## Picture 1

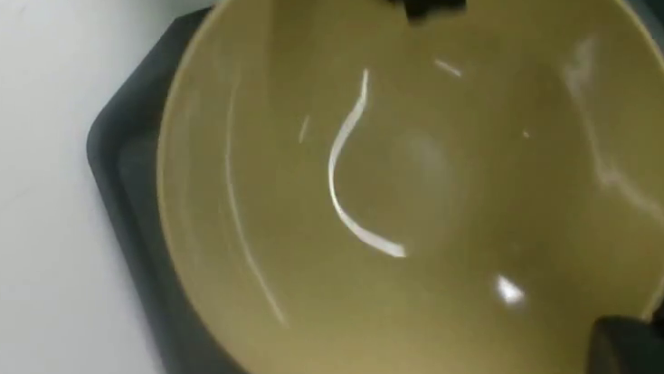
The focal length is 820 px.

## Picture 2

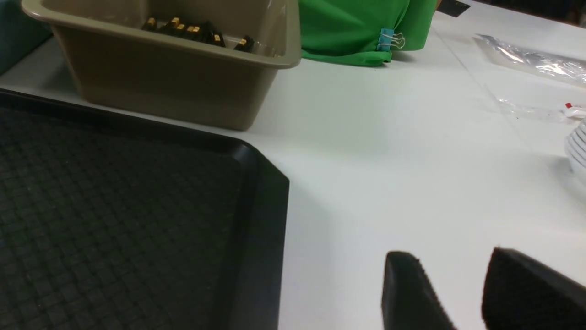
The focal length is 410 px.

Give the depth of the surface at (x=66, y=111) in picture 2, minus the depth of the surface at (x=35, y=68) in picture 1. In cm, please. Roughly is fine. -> -9 cm
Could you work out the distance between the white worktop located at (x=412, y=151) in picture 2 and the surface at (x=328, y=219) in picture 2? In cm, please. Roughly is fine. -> 17 cm
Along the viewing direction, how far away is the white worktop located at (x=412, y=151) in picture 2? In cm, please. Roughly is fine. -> 46 cm
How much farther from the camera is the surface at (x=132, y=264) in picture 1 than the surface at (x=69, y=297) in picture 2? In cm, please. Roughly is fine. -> 17 cm
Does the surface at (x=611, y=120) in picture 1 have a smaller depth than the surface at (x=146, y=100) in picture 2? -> yep
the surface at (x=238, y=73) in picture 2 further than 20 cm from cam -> yep
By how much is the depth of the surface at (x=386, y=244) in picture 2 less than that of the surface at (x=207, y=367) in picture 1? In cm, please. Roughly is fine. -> 6 cm
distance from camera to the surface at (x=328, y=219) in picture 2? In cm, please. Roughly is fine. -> 34 cm
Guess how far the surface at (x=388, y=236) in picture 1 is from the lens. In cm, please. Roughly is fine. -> 36 cm
